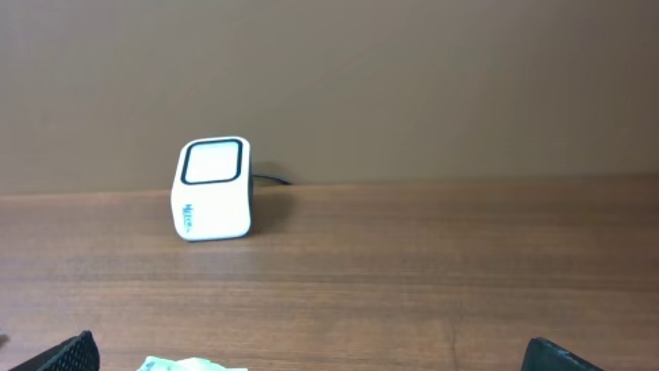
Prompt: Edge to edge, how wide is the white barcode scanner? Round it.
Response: roughly 0.09 m

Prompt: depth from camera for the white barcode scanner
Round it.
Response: roughly 0.51 m

